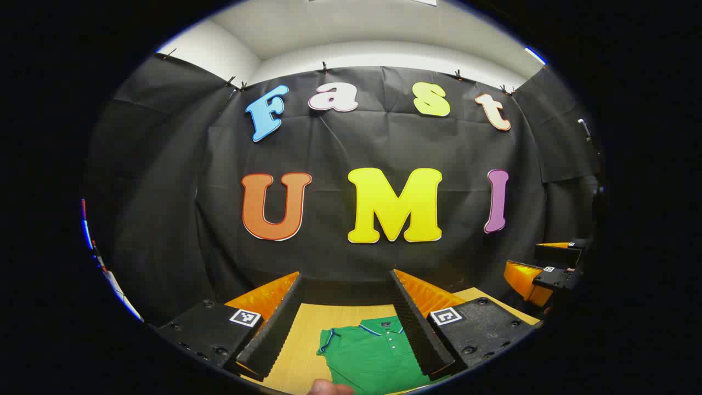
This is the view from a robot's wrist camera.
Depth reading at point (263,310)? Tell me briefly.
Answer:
Depth: 8 cm.
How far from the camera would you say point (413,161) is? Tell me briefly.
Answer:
Somewhere near 61 cm.
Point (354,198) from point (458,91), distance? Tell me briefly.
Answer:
Somewhere around 92 cm.
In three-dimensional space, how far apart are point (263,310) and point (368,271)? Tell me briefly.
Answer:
Close to 54 cm.
